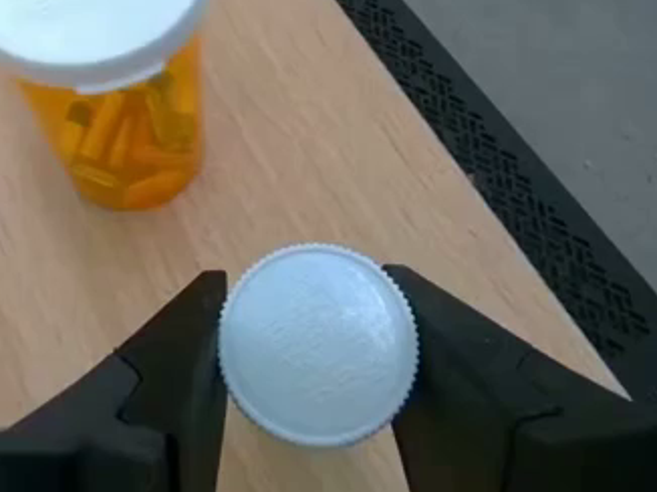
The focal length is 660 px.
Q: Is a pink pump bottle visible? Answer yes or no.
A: no
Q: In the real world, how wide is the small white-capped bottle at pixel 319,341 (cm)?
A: Looks like 2.6 cm.
